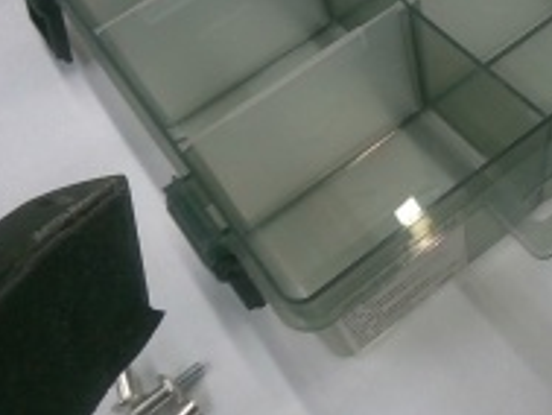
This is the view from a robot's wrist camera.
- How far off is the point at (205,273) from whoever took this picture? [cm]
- About 18.0 cm from the camera.
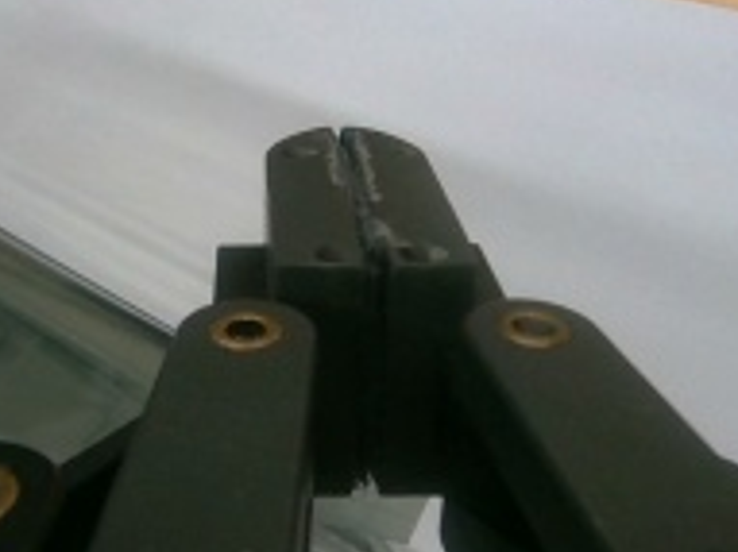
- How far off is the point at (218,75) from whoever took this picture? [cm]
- About 28.6 cm from the camera.
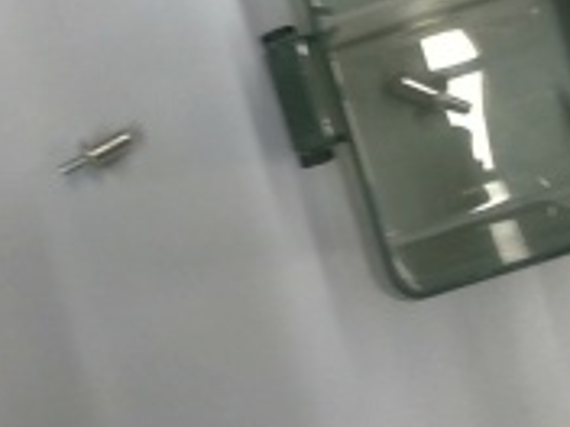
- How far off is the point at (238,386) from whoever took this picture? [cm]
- About 16.9 cm from the camera.
